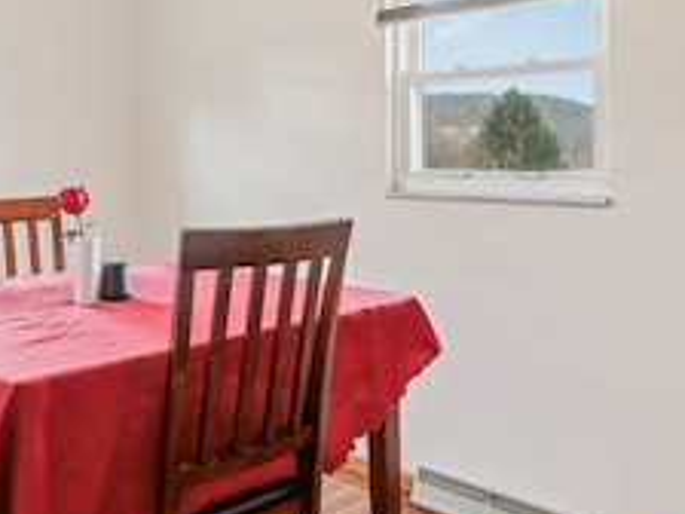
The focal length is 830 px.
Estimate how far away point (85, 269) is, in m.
1.95
